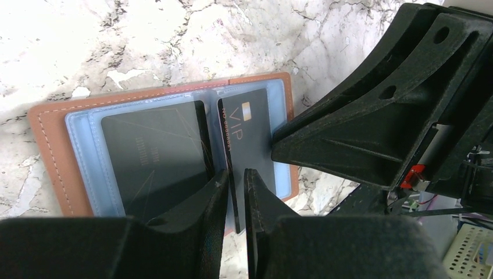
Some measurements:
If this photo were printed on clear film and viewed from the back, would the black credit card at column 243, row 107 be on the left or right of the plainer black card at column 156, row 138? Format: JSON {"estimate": "left"}
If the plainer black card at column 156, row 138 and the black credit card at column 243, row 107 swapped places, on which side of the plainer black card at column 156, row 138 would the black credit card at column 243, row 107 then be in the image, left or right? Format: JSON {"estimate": "left"}
